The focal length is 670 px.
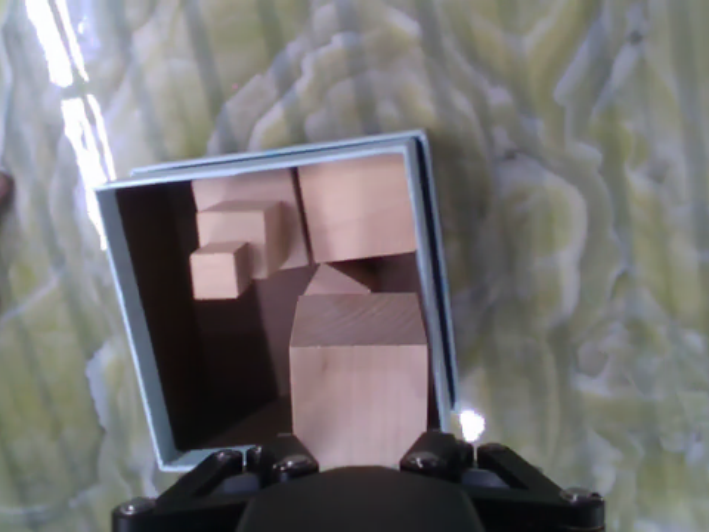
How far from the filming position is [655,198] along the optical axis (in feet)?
1.132

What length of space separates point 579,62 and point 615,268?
110mm

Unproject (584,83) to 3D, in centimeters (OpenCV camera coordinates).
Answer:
(11.6, -9.2, 33.5)

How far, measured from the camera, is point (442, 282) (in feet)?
1.129

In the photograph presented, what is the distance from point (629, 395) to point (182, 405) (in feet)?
0.816

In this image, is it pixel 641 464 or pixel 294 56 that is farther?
pixel 641 464

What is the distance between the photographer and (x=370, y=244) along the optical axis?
31.3cm

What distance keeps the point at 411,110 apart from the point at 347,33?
0.167 ft

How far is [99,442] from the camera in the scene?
0.433m

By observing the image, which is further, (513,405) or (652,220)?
(513,405)

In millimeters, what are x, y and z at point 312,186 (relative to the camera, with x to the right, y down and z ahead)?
(-19, -37, 309)

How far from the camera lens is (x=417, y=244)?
294 mm

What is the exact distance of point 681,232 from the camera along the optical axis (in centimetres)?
34.8

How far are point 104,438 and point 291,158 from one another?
9.55 inches

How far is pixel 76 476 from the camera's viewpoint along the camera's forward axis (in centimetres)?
44.2

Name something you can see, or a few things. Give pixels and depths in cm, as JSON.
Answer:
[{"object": "blue box", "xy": [136, 328], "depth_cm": 32.5}, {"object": "cube", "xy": [356, 392], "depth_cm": 16.7}]

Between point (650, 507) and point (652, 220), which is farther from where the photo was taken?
point (650, 507)

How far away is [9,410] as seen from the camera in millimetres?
435
